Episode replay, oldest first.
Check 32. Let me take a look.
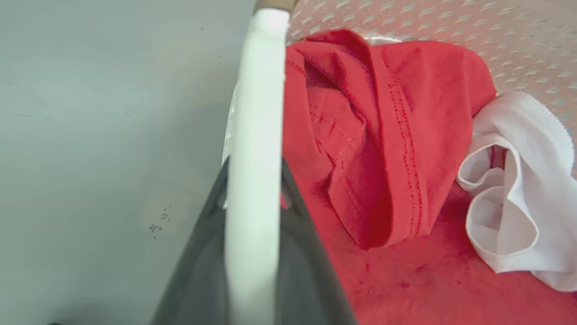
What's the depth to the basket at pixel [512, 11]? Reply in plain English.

Seen from the camera, the basket at pixel [512, 11] lies at a depth of 19.6cm.

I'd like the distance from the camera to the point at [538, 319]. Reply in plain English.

The distance from the camera to the point at [538, 319] is 20.0cm.

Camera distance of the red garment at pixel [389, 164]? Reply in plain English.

The photo places the red garment at pixel [389, 164] at a depth of 17.1cm.

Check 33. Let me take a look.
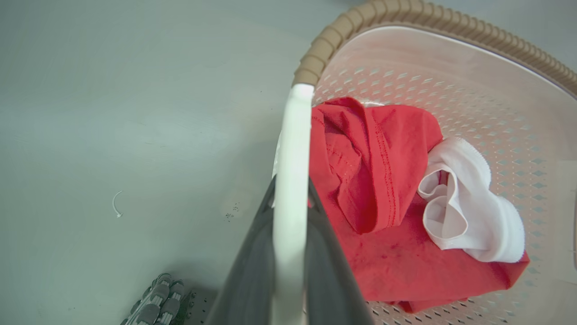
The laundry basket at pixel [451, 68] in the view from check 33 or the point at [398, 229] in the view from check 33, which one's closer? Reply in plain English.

Of the point at [398, 229] in the view from check 33 and the laundry basket at pixel [451, 68] in the view from check 33, the lower depth value goes to the laundry basket at pixel [451, 68] in the view from check 33.

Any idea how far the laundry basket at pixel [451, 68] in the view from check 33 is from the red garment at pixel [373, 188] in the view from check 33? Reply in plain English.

The Euclidean distance from the laundry basket at pixel [451, 68] in the view from check 33 to the red garment at pixel [373, 188] in the view from check 33 measures 10.8cm.

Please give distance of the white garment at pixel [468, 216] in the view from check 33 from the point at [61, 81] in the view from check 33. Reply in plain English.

A string stretched from the white garment at pixel [468, 216] in the view from check 33 to the point at [61, 81] in the view from check 33 would measure 51.1cm.

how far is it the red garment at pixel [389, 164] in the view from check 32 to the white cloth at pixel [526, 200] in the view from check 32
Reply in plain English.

As the crow flies, the red garment at pixel [389, 164] in the view from check 32 to the white cloth at pixel [526, 200] in the view from check 32 is 8.6cm.

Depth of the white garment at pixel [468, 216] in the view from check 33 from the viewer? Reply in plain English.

Seen from the camera, the white garment at pixel [468, 216] in the view from check 33 lies at a depth of 18.0cm.

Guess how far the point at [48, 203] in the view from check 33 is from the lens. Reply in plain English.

The point at [48, 203] in the view from check 33 has a depth from the camera of 30.2cm.

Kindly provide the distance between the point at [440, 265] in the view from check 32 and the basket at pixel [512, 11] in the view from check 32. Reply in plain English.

The distance separating the point at [440, 265] in the view from check 32 and the basket at pixel [512, 11] in the view from check 32 is roughly 14.2cm.

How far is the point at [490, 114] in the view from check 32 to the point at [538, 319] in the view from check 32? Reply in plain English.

The point at [538, 319] in the view from check 32 lies at a distance from the point at [490, 114] in the view from check 32 of about 11.3cm.

